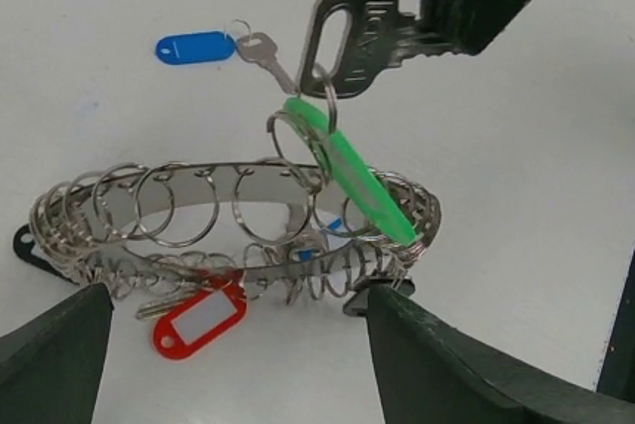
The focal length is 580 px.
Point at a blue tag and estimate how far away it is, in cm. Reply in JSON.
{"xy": [207, 46], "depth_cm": 35.1}
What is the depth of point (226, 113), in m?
0.332
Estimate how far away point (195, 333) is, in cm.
26.7
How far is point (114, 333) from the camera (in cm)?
26.3
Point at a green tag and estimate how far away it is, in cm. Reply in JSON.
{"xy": [352, 175], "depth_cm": 13.8}
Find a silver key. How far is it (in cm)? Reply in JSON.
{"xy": [257, 49], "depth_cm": 35.8}
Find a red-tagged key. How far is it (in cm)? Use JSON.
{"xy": [207, 315], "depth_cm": 27.2}
